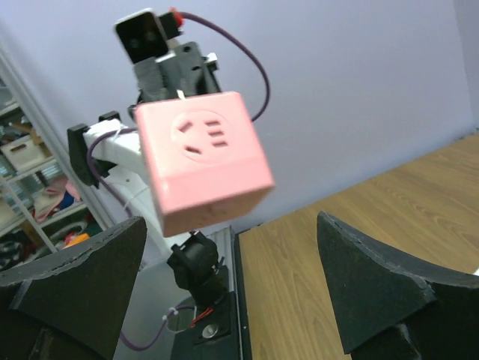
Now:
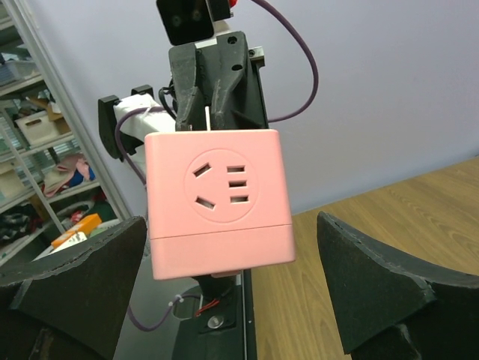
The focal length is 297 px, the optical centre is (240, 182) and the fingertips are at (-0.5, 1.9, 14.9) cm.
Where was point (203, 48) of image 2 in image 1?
[162, 61]
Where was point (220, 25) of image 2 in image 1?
[172, 43]
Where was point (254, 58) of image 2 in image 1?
[208, 63]
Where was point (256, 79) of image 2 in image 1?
[213, 79]
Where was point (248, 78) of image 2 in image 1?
[206, 78]
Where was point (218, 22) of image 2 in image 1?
[170, 40]
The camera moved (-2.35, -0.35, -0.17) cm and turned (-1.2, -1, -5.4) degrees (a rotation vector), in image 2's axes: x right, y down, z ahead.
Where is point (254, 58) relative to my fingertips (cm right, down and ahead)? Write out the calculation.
Match in image 1: (208, 63)
Lens distortion: small
With the camera's turn undone = (208, 63) rotated by (1.2, 1, 5.4) degrees = (225, 54)
Shift in x = 225 − 254 = -29 px
Pixels from centre = 225 − 240 = -15 px
Depth = (focal length × move right − pixels from centre × move ahead) ÷ shift = (297 × (-2.35) − (-15) × (-0.17)) ÷ (-29) = (-697.95 − 2.55) ÷ (-29) = -700.5 ÷ (-29) = 24.2 cm
Right of the camera = (x − centre x) × depth ÷ focal length = (254 − 240) × 24.2 ÷ 297 = 1.1 cm
Down from the camera = (y − centre y) × depth ÷ focal length = (58 − 182) × 24.2 ÷ 297 = -10.1 cm
From the fingertips = (right, down, depth) − fingertips = (1.1, -10.1, 24.2) − (-0.5, 1.9, 14.9) = (1.6, -12.0, 9.3) cm
Is that point where the fingertips would close? no
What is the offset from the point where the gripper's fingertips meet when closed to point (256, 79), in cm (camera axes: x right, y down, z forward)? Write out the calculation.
Match in image 1: (213, 79)
Lens distortion: small
With the camera's turn undone = (213, 79) rotated by (1.2, 1, 5.4) degrees = (228, 70)
Shift in x = 228 − 256 = -28 px
Pixels from centre = 228 − 240 = -12 px
Depth = (focal length × move right − pixels from centre × move ahead) ÷ shift = (297 × (-2.35) − (-12) × (-0.17)) ÷ (-28) = (-697.95 − 2.04) ÷ (-28) = -699.99 ÷ (-28) = 25.0 cm
Right of the camera = (x − centre x) × depth ÷ focal length = (256 − 240) × 25.0 ÷ 297 = 1.3 cm
Down from the camera = (y − centre y) × depth ÷ focal length = (79 − 182) × 25.0 ÷ 297 = -8.7 cm
From the fingertips = (right, down, depth) − fingertips = (1.3, -8.7, 25.0) − (-0.5, 1.9, 14.9) = (1.8, -10.6, 10.1) cm
Is that point where the fingertips would close? no
